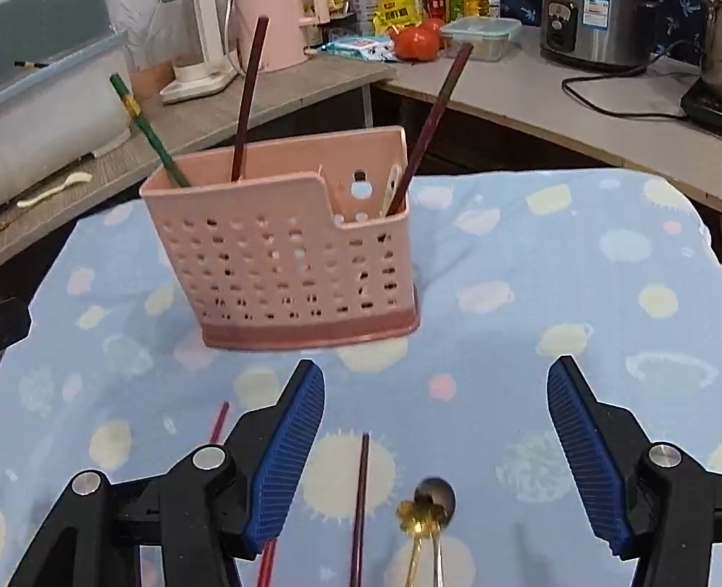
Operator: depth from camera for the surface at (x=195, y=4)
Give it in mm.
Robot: 650 mm
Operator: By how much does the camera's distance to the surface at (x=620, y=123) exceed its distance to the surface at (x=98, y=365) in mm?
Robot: 167 mm
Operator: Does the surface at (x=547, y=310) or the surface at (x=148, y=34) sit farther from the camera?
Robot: The surface at (x=148, y=34)
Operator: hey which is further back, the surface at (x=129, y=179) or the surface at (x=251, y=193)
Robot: The surface at (x=129, y=179)
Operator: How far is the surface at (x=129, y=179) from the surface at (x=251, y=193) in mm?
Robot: 389 mm
